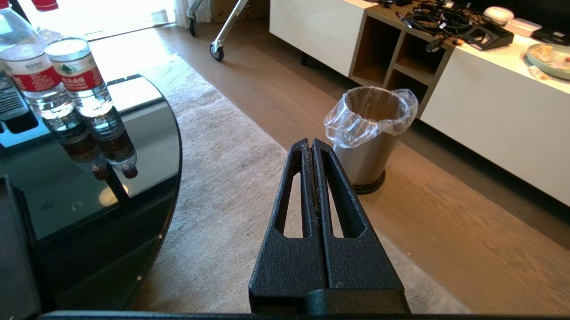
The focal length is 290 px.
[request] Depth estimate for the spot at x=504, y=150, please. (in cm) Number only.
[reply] 97.1
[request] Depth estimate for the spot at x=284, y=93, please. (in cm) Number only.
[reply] 145.0
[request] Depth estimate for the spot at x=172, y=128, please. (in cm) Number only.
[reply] 55.5
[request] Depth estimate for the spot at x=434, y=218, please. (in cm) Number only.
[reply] 97.8
